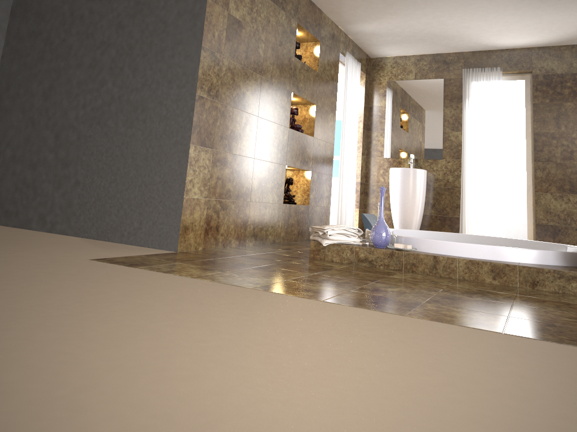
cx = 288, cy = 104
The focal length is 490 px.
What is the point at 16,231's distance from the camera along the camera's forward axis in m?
3.70

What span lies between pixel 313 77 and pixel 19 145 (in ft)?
9.31

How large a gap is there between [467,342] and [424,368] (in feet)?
1.21

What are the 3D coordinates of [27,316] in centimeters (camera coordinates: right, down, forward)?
(-75, 61, 140)

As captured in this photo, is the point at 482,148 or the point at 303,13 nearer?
the point at 303,13

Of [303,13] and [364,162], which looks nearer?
[303,13]

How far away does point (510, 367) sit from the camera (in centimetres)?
128

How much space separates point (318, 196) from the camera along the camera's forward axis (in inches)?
207

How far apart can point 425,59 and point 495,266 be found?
4.11 m

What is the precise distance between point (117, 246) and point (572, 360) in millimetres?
2729

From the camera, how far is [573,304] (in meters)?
2.36

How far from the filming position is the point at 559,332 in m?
1.73

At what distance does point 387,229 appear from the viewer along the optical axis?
10.8ft

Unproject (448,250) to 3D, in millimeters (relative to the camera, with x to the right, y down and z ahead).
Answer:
(1036, 944, 3147)

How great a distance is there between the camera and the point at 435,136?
20.8ft

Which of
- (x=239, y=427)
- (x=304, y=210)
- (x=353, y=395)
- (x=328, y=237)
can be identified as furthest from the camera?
(x=304, y=210)

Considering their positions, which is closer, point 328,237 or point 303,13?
point 328,237

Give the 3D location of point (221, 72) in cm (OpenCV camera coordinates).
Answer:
(-51, -24, 368)

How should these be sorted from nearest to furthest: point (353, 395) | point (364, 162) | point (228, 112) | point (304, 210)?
point (353, 395) → point (228, 112) → point (304, 210) → point (364, 162)

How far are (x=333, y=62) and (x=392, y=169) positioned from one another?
158cm

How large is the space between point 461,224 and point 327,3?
3142 millimetres

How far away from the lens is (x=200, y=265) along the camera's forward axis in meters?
2.66

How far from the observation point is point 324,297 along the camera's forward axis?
204 centimetres
